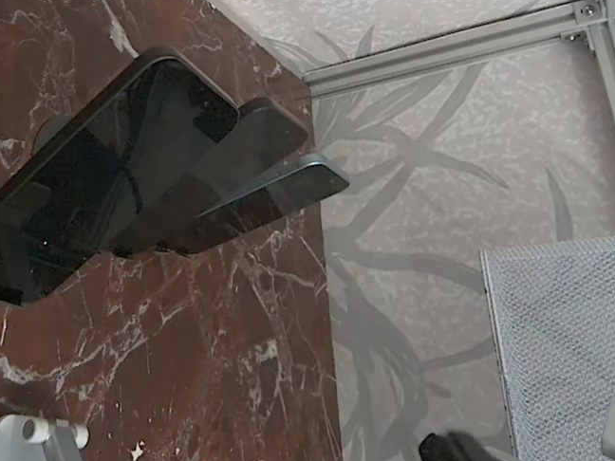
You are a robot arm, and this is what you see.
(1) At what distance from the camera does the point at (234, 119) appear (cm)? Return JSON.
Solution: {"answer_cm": 30.0}
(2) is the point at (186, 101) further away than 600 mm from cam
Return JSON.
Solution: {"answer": false}
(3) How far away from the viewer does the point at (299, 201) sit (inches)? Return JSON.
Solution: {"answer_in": 19.1}
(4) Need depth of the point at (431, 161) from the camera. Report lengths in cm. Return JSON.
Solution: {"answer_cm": 89.2}
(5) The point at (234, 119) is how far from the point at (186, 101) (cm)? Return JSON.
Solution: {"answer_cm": 3.4}
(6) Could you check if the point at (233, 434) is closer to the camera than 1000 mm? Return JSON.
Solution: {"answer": true}
